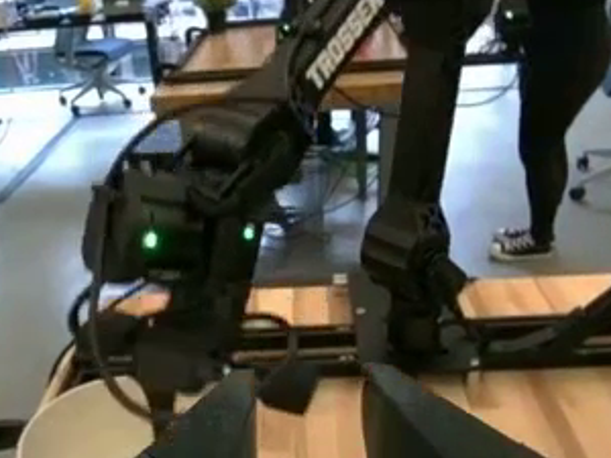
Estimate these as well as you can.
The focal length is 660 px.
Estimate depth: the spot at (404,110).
I'd estimate 62 cm.

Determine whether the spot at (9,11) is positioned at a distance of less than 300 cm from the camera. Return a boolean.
false

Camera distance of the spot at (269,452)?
Roughly 61 cm from the viewpoint.

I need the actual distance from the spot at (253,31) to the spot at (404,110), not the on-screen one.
I'd say 205 cm.

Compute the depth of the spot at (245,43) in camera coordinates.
That's 236 cm.

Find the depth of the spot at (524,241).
Around 267 cm.

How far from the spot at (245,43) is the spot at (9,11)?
About 235 cm.

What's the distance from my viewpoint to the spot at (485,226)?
The camera is 289 cm from the spot at (485,226).

